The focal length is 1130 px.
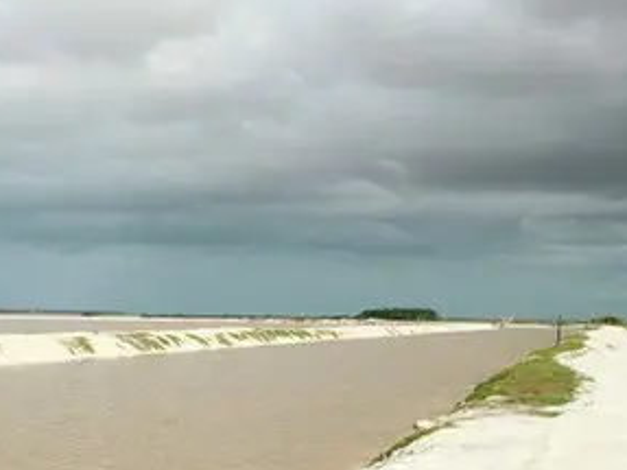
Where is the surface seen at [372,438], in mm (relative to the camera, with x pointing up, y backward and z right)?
(-5765, -32072, 1643)

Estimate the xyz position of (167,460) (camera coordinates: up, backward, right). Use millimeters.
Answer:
(-5184, -25543, -3358)

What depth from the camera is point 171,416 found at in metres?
36.1

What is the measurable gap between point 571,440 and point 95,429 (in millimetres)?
12943

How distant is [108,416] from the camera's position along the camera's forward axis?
1393 inches

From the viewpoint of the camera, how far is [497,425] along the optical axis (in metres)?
30.5

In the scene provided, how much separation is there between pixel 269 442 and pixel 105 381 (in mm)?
24068

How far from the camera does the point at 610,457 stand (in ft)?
78.4

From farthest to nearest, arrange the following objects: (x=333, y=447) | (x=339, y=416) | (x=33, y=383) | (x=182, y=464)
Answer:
1. (x=33, y=383)
2. (x=339, y=416)
3. (x=333, y=447)
4. (x=182, y=464)

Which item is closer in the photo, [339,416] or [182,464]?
[182,464]

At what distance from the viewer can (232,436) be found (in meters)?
31.1

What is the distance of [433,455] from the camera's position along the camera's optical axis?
23096 mm

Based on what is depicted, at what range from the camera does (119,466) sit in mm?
24141

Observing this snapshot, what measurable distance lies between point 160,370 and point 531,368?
67.2 feet

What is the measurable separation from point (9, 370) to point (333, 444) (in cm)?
3290

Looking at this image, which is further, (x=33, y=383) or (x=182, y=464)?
(x=33, y=383)

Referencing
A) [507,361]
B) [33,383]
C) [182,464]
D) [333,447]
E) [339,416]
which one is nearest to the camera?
[182,464]

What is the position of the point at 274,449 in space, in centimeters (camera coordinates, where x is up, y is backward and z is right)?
(-547, -2862, -101)

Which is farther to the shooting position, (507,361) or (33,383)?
(507,361)

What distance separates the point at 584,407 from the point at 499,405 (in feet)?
8.50

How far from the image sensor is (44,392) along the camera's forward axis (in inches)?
1737

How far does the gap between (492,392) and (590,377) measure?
1138 centimetres

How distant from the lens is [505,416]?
3322cm
